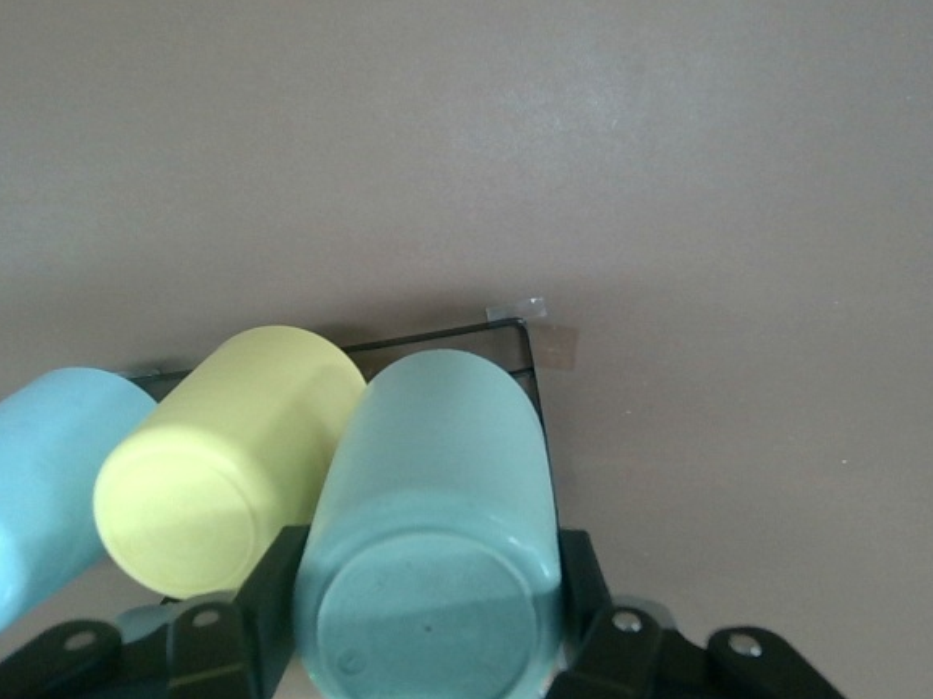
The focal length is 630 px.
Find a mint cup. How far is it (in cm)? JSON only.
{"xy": [428, 539], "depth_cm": 11.9}
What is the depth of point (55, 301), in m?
0.335
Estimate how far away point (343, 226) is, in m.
0.322
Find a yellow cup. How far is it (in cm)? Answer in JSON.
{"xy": [226, 459], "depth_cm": 17.9}
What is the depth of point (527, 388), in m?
0.335
